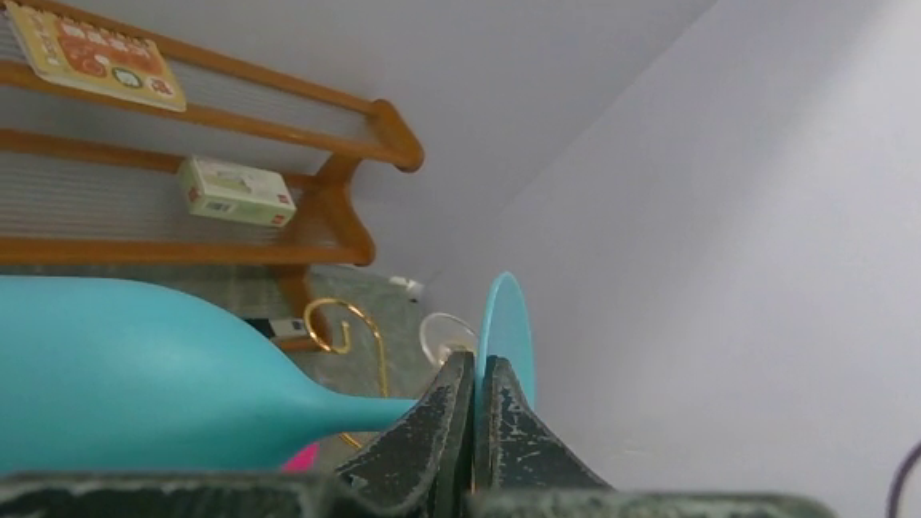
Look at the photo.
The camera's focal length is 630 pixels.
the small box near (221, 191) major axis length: 11.6 cm
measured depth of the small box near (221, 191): 63.9 cm
